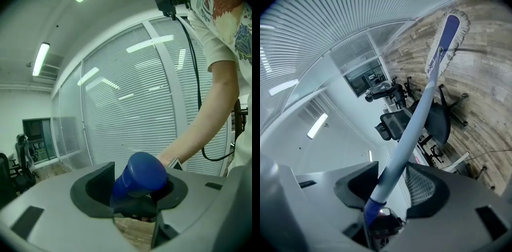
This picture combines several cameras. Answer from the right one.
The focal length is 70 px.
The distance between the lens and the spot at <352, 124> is 407 centimeters.
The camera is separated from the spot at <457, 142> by 105 centimeters.
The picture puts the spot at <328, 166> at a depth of 222 centimeters.
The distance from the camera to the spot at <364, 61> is 254 centimeters.
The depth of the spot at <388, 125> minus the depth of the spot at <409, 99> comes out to -119 centimeters.
